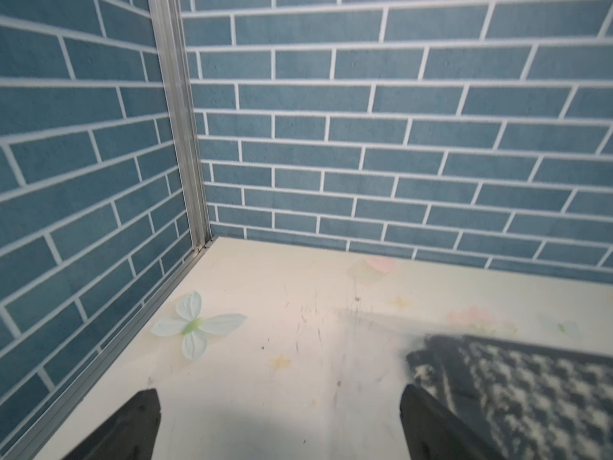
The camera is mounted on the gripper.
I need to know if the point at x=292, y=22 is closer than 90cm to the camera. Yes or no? yes
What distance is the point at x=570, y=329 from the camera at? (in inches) 14.2in
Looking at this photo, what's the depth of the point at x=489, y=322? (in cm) 35.8cm
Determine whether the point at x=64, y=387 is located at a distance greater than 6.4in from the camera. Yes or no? yes
